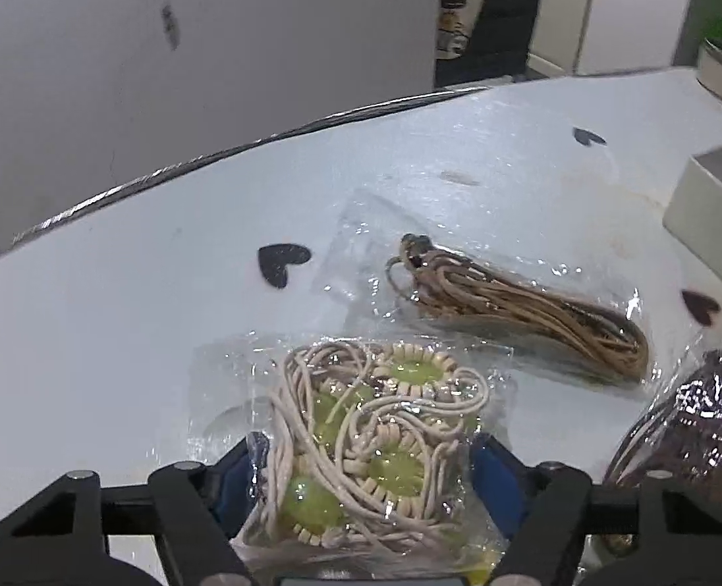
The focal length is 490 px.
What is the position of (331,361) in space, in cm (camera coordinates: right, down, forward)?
(-0.9, 2.1, 15.2)

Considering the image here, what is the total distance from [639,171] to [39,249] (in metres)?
0.409

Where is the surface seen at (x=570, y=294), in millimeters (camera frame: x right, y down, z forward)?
(94, 0, 208)

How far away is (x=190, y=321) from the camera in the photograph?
0.215 m

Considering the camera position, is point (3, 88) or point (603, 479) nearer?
point (603, 479)

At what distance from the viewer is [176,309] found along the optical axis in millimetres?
220

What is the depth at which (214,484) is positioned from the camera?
0.098 metres

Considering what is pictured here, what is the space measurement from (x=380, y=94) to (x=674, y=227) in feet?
3.007

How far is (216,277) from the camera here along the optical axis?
234 mm

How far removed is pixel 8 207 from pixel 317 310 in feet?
2.815

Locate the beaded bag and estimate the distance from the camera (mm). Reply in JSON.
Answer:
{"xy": [372, 442], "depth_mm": 134}

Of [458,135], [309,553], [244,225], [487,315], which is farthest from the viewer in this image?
[458,135]

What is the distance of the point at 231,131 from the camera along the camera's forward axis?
0.932m

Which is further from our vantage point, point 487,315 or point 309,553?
point 487,315

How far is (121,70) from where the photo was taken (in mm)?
732

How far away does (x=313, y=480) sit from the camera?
12.5cm

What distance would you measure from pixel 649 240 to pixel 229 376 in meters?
0.246

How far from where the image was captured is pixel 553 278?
23.6 cm
